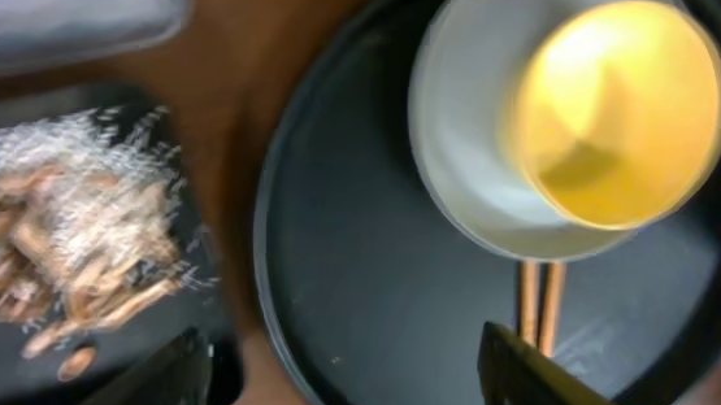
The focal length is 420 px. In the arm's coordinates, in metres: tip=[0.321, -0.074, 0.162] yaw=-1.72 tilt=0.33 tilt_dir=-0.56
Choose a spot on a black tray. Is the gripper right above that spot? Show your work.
Black tray: pixel (382, 291)
Where the gripper would land: (308, 208)
Error right in the image ≈ 0.048 m
Error up in the image ≈ -0.057 m
Image right, in the arm's axes = (cos(yaw), sin(yaw)) = (cos(-1.72), sin(-1.72)) = (-0.149, -0.989)
Image up, in the arm's axes = (-sin(yaw), cos(yaw)) = (0.989, -0.149)
Move = error right × image right + error up × image up = 0.048 × (-0.149, -0.989) + (-0.057) × (0.989, -0.149) = (-0.064, -0.039) m
Goal = tip + move = (0.321, -0.074) + (-0.064, -0.039) = (0.257, -0.113) m
Distance to move = √((-0.064)² + (-0.039)²) = 0.075 m
Lined up (within 0.02 m)? 0.075 ≥ 0.02, so no
